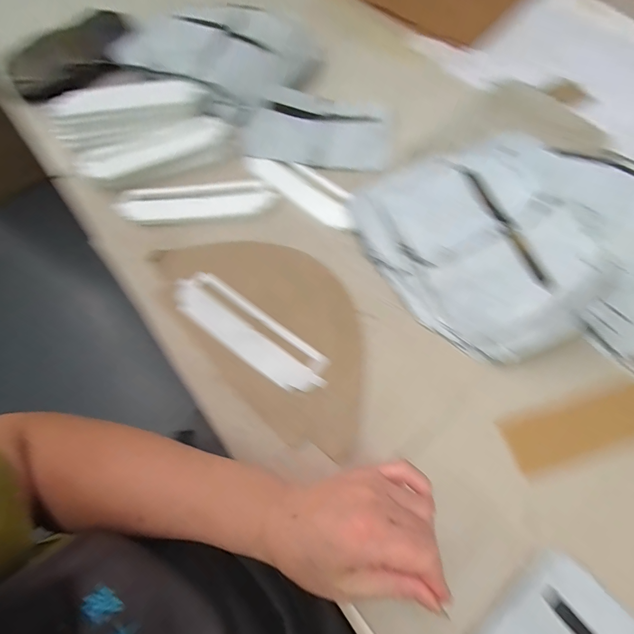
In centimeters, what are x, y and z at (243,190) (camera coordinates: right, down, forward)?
(-9.3, -16.0, 44.4)

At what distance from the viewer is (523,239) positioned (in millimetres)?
342

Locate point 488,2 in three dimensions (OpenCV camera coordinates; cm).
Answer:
(31.0, -56.9, 63.6)

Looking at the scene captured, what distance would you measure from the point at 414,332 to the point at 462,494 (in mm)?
153

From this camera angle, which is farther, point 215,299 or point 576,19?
point 576,19

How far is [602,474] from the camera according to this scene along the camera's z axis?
30.4 cm

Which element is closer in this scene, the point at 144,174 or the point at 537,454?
the point at 537,454

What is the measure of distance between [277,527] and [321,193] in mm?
355

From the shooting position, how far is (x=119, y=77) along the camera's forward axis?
571 millimetres

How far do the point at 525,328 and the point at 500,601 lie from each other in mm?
227

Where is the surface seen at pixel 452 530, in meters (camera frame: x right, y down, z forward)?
(0.117, 0.184, 0.302)

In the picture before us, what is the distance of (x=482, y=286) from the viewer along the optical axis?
347 millimetres

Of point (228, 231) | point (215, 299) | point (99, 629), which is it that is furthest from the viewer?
point (228, 231)

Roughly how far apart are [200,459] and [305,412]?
0.101m

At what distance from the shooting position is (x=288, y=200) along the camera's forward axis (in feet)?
1.411

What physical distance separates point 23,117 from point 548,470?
2.626 ft

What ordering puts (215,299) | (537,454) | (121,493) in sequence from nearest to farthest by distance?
(121,493), (537,454), (215,299)

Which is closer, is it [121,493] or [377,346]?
[121,493]

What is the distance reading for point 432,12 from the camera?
2.112ft

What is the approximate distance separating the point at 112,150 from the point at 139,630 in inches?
20.82

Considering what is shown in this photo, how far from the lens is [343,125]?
0.489m

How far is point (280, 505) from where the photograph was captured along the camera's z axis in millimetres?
248

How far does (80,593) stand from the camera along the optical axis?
0.626 ft
